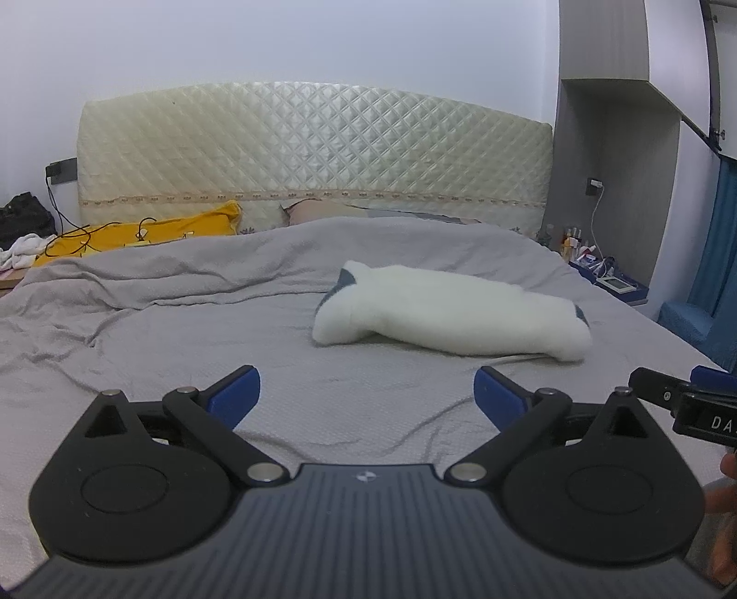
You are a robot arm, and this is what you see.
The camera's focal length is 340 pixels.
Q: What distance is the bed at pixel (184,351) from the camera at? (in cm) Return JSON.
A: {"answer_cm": 50.4}
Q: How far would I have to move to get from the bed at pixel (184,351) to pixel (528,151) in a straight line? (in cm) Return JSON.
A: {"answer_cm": 131.0}
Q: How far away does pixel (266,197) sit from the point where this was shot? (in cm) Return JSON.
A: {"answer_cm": 101.9}
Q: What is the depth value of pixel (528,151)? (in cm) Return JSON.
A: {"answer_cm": 119.0}
